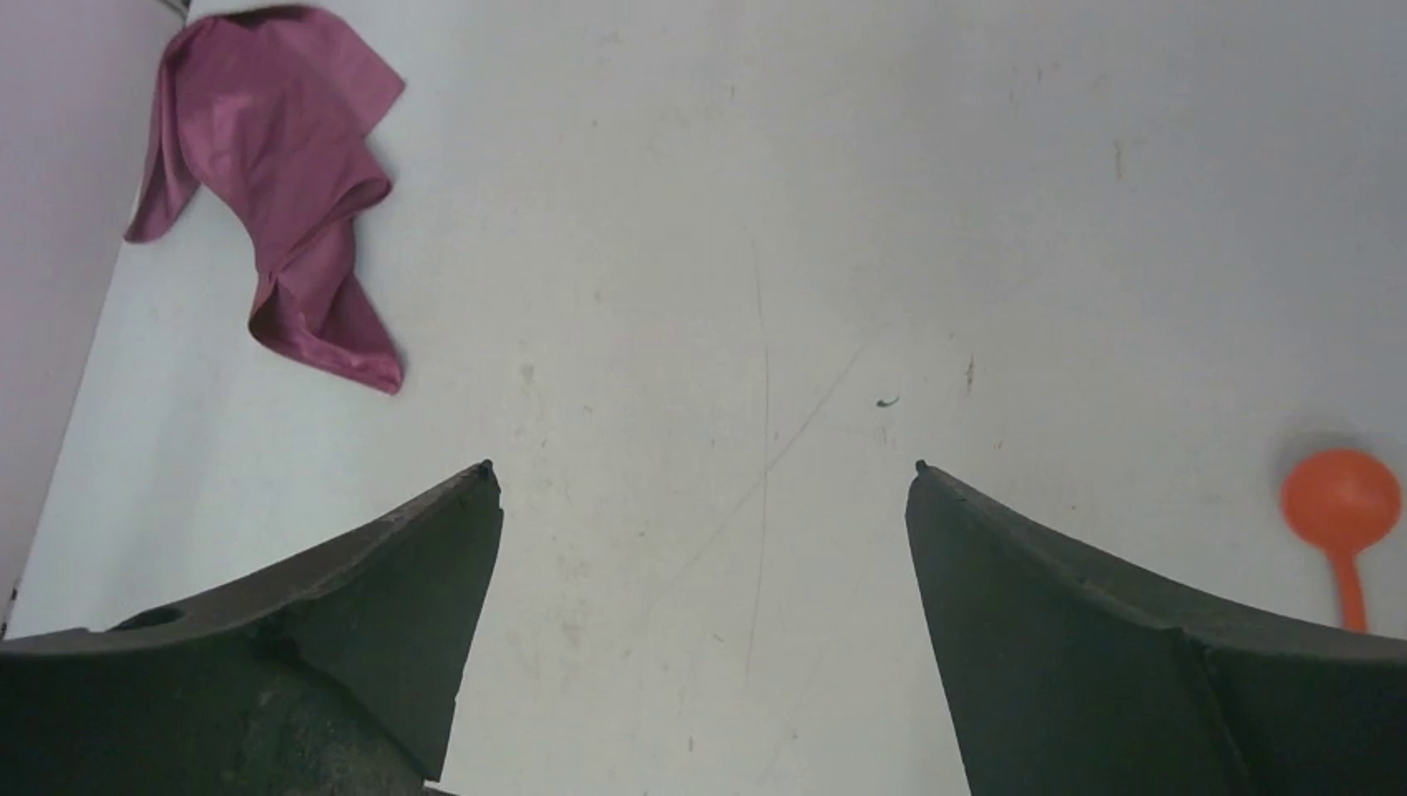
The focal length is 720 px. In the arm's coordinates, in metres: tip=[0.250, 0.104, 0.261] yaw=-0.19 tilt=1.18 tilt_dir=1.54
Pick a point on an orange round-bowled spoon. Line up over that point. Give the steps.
Orange round-bowled spoon: at (1341, 496)
Spot straight below the gripper: (880, 545)
Offset right in the image ≈ 0.199 m
Offset up in the image ≈ 0.016 m
Image right, in the arm's axes = (cos(yaw), sin(yaw)) = (cos(-0.19), sin(-0.19)) = (0.982, -0.189)
Image up, in the arm's axes = (-sin(yaw), cos(yaw)) = (0.189, 0.982)
Move = offset right · image right + offset up · image up = 0.199 · (0.982, -0.189) + 0.016 · (0.189, 0.982) = (0.198, -0.022) m
Goal = tip + move = (0.250, 0.104) + (0.198, -0.022) = (0.448, 0.082) m
Length of the move = √(0.198² + (-0.022)²) = 0.199 m
Lined up before the move (within 0.02 m)? 0.199 ≥ 0.02, so no
